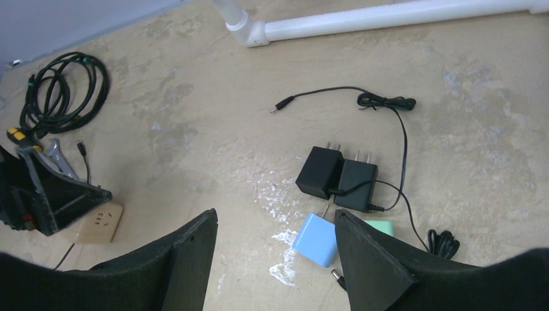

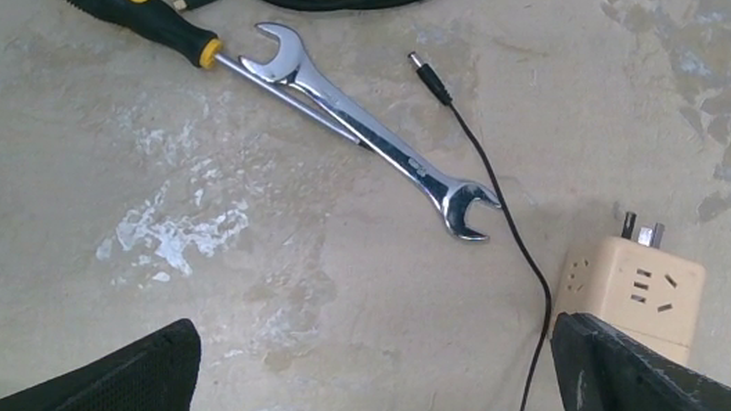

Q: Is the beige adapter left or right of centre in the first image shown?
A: left
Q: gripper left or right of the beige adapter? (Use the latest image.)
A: left
